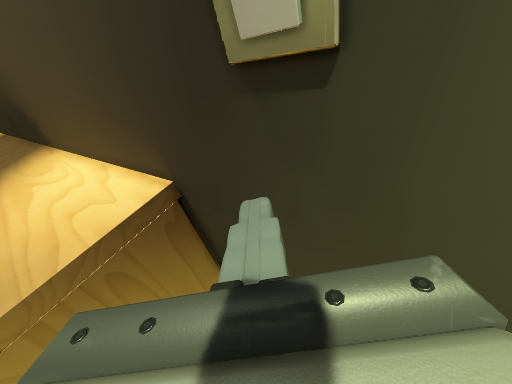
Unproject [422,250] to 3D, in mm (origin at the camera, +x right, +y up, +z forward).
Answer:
(148, -52, 194)

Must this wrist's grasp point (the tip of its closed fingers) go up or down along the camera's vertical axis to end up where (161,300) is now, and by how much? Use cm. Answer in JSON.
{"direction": "down", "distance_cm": 2.0}

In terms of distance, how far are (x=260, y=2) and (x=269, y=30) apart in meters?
0.014

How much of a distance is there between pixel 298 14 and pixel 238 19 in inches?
1.64

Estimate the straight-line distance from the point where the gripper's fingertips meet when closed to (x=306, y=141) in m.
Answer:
0.079

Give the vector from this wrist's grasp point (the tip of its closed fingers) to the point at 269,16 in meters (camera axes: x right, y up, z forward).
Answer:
(0.007, 0.119, -0.022)

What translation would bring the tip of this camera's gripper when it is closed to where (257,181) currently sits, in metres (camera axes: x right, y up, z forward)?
(0.001, 0.026, 0.108)

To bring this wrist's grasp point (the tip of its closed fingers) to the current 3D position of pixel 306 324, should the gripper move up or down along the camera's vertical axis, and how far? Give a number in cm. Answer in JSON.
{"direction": "down", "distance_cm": 1.7}

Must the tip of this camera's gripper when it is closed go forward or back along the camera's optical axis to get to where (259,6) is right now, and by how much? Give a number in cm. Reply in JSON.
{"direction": "back", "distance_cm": 2.2}

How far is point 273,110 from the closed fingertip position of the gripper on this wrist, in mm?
91

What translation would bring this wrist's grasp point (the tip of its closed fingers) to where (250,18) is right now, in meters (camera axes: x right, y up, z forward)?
(-0.005, 0.123, -0.015)

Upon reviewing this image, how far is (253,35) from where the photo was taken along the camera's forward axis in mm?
143

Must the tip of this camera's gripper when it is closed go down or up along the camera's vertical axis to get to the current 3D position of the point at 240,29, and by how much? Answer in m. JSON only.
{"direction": "up", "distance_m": 0.122}

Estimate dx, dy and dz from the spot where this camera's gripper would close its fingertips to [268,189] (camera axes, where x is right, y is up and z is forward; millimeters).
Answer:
(14, 16, 107)

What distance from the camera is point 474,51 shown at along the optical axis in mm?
104

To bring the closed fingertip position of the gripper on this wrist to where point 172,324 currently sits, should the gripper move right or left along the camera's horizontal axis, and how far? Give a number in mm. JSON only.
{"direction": "left", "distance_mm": 23}

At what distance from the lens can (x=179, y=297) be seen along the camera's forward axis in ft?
0.216

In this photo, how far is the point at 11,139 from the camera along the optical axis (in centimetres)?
111.5

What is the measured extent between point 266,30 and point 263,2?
13mm

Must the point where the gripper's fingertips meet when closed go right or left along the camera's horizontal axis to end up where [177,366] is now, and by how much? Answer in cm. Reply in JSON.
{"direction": "left", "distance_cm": 1.9}
